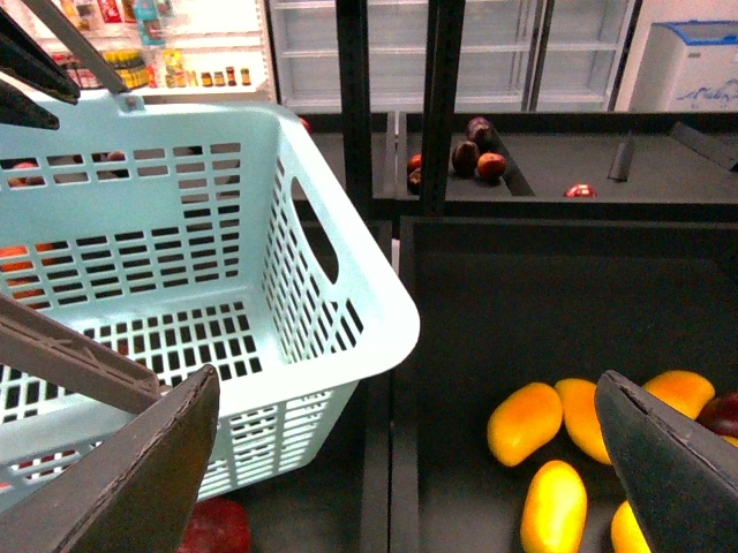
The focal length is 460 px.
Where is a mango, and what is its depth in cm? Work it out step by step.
Pixel: (554, 507)
Edge pixels: (525, 503), (586, 513)
Size in pixels = sqrt((586 - 525)^2 + (513 - 503)^2) = 62 px
Physical size ≈ 5.7 cm
Depth = focal length * physical size / size in pixels = 460 * 5.7 / 62 = 42.3 cm
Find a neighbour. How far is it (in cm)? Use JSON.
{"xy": [525, 419], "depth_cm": 52.9}
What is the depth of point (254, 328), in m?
0.460
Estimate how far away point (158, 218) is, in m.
0.408
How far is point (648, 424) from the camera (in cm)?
8.3
